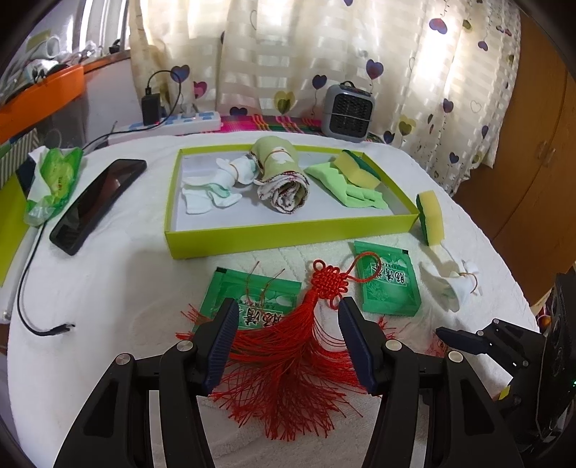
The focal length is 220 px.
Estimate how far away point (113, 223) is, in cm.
19.1
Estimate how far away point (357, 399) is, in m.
0.126
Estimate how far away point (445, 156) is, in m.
0.731
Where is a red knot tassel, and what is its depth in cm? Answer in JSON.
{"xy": [283, 379], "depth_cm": 12.7}
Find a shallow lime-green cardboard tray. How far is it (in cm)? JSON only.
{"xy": [184, 244], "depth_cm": 16.6}
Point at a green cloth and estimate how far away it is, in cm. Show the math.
Pixel: (352, 197)
Opposite edges: (308, 166), (377, 207)
Size in the image = √((377 - 308)² + (207 - 166)²) = 80 px
Real size ≈ 10.7 cm
Distance from the camera = focal length × real size / size in the image = 220 × 10.7 / 80 = 29.4 cm
